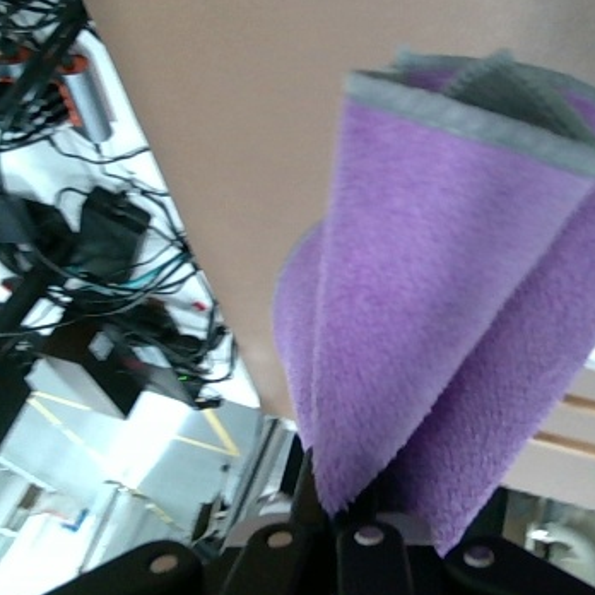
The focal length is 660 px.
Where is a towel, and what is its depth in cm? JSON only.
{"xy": [469, 322], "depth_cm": 12.9}
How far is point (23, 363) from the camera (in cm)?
103.2
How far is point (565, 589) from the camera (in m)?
0.100
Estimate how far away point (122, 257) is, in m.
0.875
